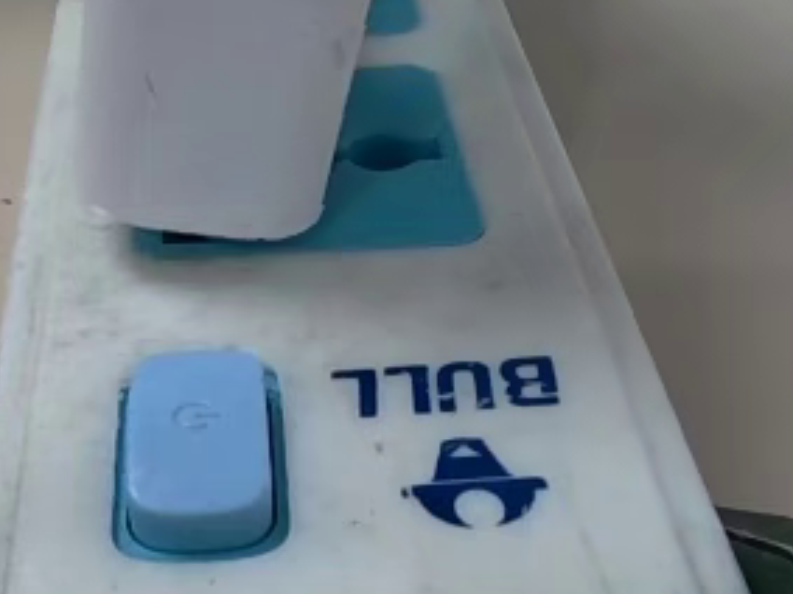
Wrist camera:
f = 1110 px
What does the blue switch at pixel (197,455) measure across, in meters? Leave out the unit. 0.011
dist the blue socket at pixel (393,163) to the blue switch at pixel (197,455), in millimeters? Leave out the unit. 48
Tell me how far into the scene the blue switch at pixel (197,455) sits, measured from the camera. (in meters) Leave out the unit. 0.079
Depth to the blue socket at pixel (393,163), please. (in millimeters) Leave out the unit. 113
